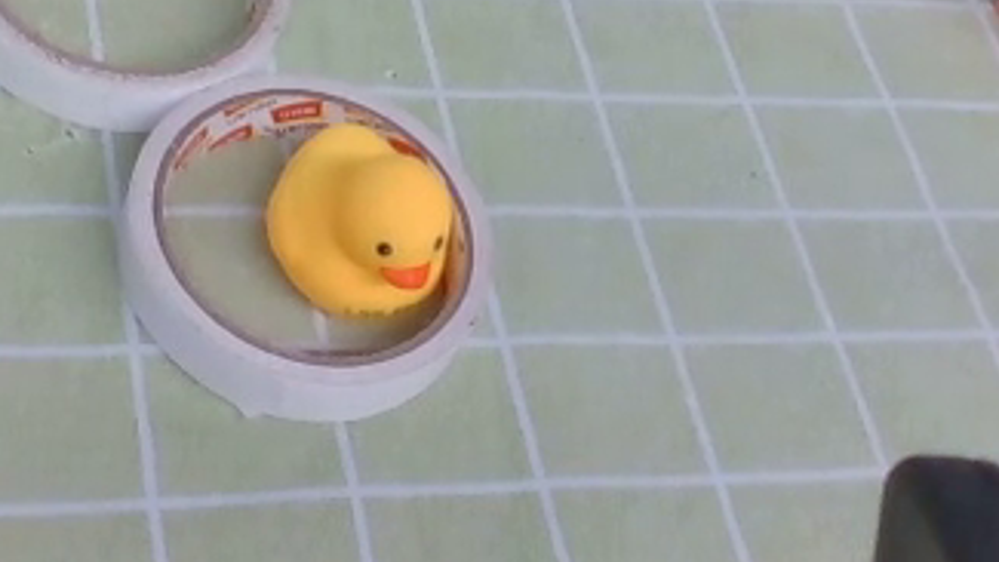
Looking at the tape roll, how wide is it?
Approx. 0.10m
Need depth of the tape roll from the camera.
Approx. 0.44m
